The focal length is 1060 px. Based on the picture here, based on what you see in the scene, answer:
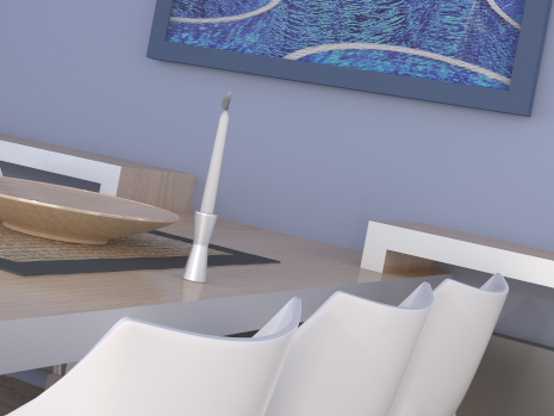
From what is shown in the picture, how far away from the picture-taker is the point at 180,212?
3.35m

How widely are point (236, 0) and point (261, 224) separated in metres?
0.72

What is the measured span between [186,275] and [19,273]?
39cm

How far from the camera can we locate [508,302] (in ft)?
10.0

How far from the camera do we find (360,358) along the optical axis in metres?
1.65

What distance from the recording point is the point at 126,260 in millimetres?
1975

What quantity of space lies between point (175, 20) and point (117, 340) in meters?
2.52

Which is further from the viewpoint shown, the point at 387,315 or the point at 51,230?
the point at 51,230

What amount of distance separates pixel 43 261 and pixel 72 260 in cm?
9

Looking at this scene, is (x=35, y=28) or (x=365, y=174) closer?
(x=365, y=174)

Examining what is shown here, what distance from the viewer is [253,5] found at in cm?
332

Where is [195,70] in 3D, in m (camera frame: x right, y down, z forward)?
(-0.27, -0.45, 3.48)

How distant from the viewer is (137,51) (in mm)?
3575

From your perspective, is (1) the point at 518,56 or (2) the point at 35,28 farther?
(2) the point at 35,28

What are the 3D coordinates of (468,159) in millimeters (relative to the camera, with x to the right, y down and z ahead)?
(549, -143, 3111)

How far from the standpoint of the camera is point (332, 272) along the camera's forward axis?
8.24 ft

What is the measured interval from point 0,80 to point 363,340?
8.38ft

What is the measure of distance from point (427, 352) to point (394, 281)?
0.49 meters

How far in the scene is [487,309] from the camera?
2234mm

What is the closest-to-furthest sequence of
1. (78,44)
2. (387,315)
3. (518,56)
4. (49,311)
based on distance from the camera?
(49,311) < (387,315) < (518,56) < (78,44)

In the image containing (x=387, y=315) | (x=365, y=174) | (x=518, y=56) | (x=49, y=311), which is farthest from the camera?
(x=365, y=174)

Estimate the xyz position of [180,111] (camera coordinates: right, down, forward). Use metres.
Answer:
(-0.32, -0.32, 3.50)

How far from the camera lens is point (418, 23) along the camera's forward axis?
3.11 metres
